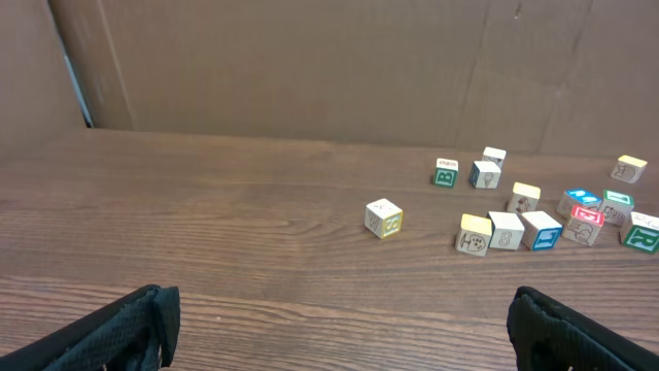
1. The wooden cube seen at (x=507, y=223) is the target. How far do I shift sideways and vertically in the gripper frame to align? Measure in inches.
Go 7.6 inches to the right and 4.8 inches down.
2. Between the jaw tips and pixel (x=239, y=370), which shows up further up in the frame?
The jaw tips are further up in the frame.
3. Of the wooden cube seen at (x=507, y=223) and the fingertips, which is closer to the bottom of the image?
The fingertips are nearer the bottom of the image than the wooden cube seen at (x=507, y=223).
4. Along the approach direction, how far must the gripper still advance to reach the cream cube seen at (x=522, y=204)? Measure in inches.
Estimated 11.7 inches.
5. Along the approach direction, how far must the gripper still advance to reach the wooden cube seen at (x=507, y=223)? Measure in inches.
Estimated 9.3 inches.
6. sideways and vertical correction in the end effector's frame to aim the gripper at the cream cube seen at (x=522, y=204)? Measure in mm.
Aligning the claw with the cream cube seen at (x=522, y=204) in the gripper frame takes 242 millimetres to the right and 134 millimetres down.
